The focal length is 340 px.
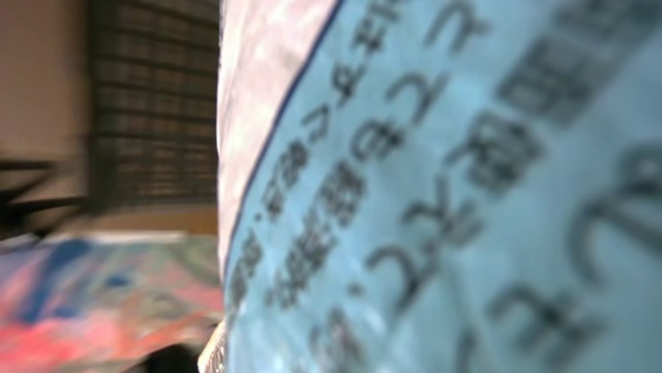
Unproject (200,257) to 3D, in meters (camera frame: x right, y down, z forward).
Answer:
(-0.396, 0.224, 1.037)

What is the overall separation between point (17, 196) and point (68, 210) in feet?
0.35

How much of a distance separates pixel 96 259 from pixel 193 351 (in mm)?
613

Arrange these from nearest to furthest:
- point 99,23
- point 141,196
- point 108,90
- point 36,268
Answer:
point 99,23, point 108,90, point 141,196, point 36,268

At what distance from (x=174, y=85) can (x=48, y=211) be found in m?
0.23

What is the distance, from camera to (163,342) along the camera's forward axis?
107.9 cm

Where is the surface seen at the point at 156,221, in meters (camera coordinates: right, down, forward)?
(-0.488, 0.103, 0.951)

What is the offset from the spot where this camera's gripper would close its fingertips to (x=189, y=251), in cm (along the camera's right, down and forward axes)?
(-42.0, 16.7, 92.3)

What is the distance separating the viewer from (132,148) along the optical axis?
0.50m

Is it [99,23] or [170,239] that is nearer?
[99,23]

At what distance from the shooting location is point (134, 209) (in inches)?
21.58

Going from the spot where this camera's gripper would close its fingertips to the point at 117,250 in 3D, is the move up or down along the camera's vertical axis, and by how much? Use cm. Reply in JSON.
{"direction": "down", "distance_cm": 14.8}

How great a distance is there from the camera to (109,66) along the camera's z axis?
0.45 meters

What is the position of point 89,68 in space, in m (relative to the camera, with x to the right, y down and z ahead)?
(-0.314, -0.152, 0.437)

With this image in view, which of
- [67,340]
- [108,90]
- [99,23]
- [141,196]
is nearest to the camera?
[99,23]

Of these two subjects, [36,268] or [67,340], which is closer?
[36,268]

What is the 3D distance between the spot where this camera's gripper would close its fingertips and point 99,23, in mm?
498

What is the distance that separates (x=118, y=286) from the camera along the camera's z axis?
964 mm

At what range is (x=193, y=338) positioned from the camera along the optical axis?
44.01 inches

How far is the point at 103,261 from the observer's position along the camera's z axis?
93.0 centimetres

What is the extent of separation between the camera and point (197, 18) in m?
0.47

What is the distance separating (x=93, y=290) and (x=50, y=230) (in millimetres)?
632

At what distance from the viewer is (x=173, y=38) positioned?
0.47 meters

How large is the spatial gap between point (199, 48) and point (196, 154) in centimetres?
16.7

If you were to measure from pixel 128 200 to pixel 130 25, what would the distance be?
0.26 meters

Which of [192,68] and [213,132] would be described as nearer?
[192,68]
